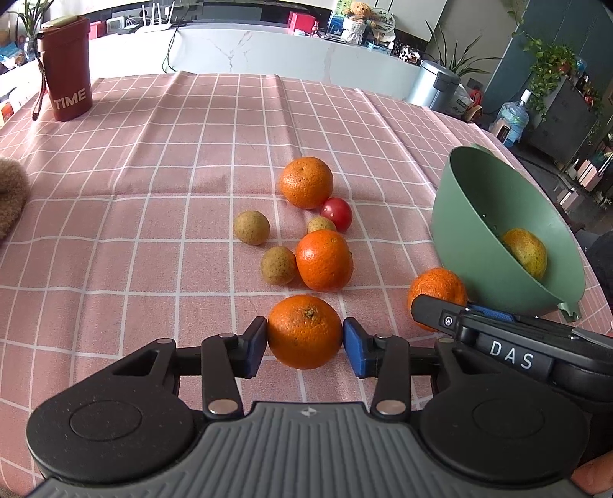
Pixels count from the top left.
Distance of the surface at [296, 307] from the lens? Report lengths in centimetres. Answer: 13.8 centimetres
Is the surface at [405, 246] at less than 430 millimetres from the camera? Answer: yes
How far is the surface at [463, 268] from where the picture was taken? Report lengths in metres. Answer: 0.208 metres
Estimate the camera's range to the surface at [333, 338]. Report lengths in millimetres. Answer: 134 millimetres
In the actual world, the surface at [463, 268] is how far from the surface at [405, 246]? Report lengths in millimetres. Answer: 63 millimetres
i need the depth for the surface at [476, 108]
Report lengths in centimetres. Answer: 177.4 centimetres
